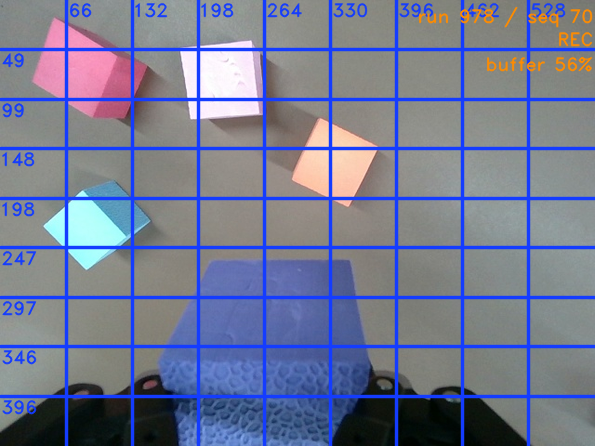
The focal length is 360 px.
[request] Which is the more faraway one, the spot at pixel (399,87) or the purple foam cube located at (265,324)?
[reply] The spot at pixel (399,87)
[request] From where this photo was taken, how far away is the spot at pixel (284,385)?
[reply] 0.10 meters
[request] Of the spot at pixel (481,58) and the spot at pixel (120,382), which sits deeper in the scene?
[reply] The spot at pixel (120,382)
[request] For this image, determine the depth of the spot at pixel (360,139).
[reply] 0.32 meters
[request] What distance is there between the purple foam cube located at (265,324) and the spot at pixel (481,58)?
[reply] 0.37 meters
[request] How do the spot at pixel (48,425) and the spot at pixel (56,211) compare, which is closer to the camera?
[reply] The spot at pixel (48,425)
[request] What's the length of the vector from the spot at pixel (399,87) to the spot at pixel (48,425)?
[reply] 0.37 meters
